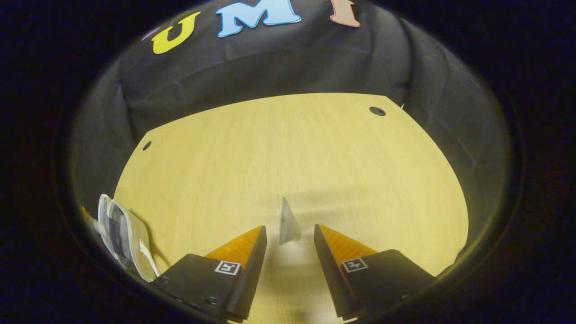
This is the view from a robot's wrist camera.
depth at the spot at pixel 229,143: 30.7 cm
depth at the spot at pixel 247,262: 7.8 cm
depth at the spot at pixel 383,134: 28.3 cm
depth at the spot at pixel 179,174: 25.6 cm
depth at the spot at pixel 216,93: 54.1 cm
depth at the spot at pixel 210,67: 43.4 cm
